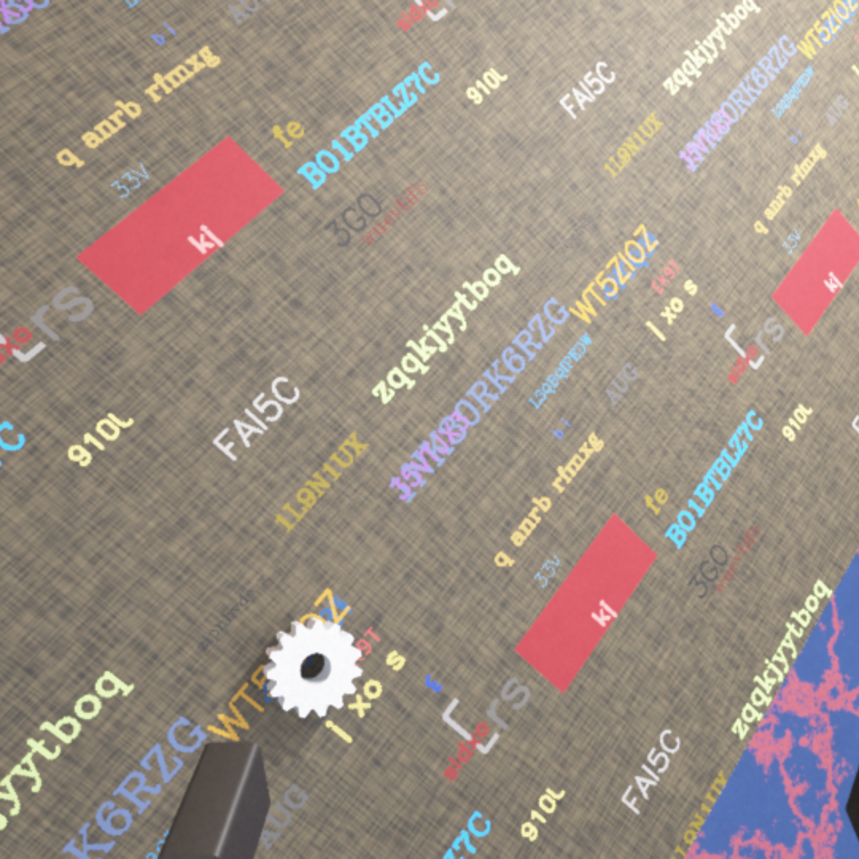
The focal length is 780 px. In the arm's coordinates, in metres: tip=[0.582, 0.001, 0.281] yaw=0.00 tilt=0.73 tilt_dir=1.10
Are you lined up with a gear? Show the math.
Gear: at (322, 683)
Spot straight below the gripper: (342, 646)
Offset right in the picture: about -0.007 m
Offset up in the picture: about -0.014 m
Picture right, in the arm's axes = (cos(yaw), sin(yaw)) = (cos(0.00), sin(0.00)) = (1.000, 0.000)
Picture up, in the arm's axes = (-sin(yaw), cos(yaw)) = (0.000, 1.000)
Move = offset right * picture right + offset up * picture up = -0.007 * (1.000, 0.000) + (-0.014) * (0.000, 1.000) = (-0.007, -0.014) m
New position = tip + move = (0.582, 0.001) + (-0.007, -0.014) = (0.575, -0.013) m
Length of the move = sqrt((-0.007)^2 + (-0.014)^2) = 0.016 m
Lined up (within 0.02 m)? 0.016 < 0.02, so yes
